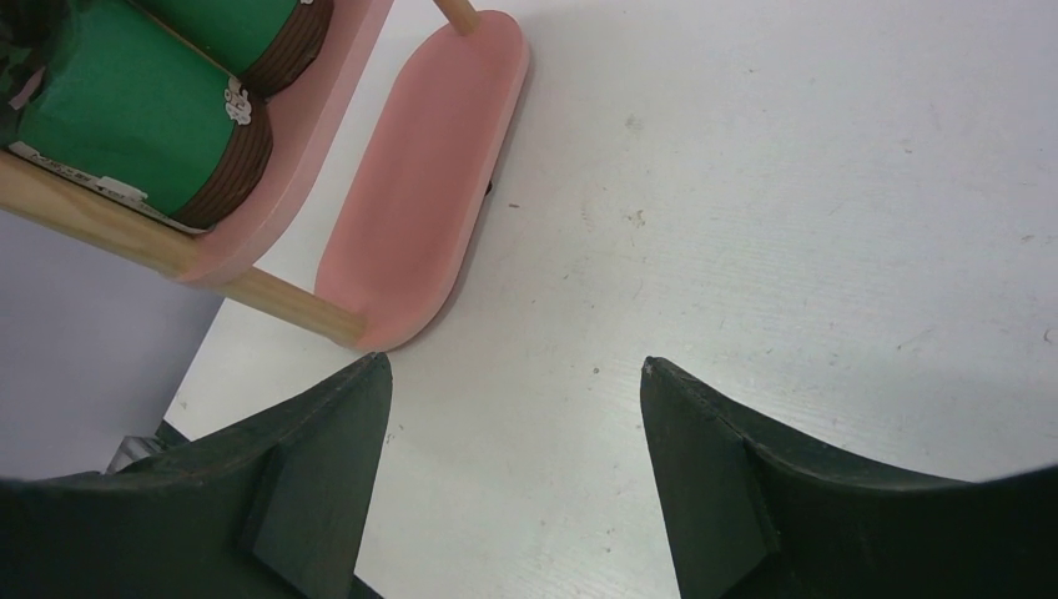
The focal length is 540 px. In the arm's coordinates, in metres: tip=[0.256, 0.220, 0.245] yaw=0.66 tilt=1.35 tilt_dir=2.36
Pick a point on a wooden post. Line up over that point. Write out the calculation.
Wooden post: pixel (41, 199)
Going straight down, the gripper lands at: (709, 471)
Error right in the image ≈ -0.283 m
Error up in the image ≈ 0.132 m
Image right, in the arm's axes = (cos(yaw), sin(yaw)) = (cos(0.66), sin(0.66)) = (0.790, 0.613)
Image up, in the arm's axes = (-sin(yaw), cos(yaw)) = (-0.613, 0.790)
Move = error right × image right + error up × image up = -0.283 × (0.790, 0.613) + 0.132 × (-0.613, 0.790) = (-0.304, -0.069) m
Target = tip + move = (0.256, 0.220) + (-0.304, -0.069) = (-0.048, 0.151) m
Distance to move = √((-0.304)² + (-0.069)²) = 0.312 m
Lined up before the move (within 0.02 m)? 0.312 ≥ 0.02, so no
